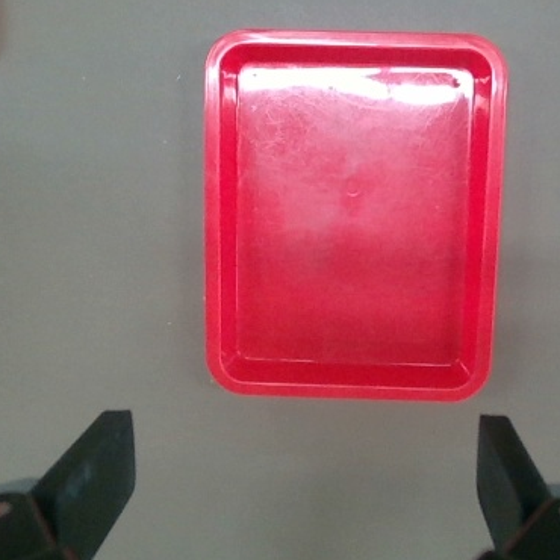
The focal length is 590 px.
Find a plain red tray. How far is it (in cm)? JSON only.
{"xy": [354, 144], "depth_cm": 54.3}
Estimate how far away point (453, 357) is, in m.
0.565
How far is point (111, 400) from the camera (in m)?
0.583
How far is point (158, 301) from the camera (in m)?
0.569
